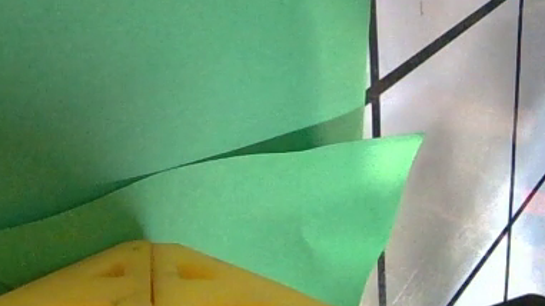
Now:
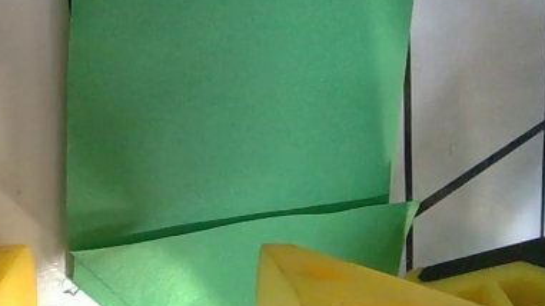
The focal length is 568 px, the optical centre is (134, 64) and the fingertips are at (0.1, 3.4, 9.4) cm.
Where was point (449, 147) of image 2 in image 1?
[419, 5]
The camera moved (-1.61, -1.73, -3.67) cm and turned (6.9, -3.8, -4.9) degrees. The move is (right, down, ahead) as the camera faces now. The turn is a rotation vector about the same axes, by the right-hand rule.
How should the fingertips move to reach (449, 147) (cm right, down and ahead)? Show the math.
In image 1: (419, 5)
Lens distortion: small
Without the rotation = (419, 5) rotated by (-6.9, 3.8, 4.9) degrees = (468, 100)
Shift in y = 100 - 147 = -47 px
Pixels from centre = 100 - 64 = 36 px
Depth = (focal length * move down - pixels from centre * move ahead) / shift = (568 * (-1.73) - 36 * (-3.67)) / (-47) = (-982.64 - (-132.12)) / (-47) = -850.52 / (-47) = 18.1 cm
Right of the camera ≈ 10.2 cm
Down from the camera ≈ 2.7 cm
From the fingertips = (right, down, depth) - fingertips = (10.2, 2.7, 18.1) - (0.1, 3.4, 9.4) = (10.1, -0.7, 8.7) cm
Would closing now pinch that exact spot? no
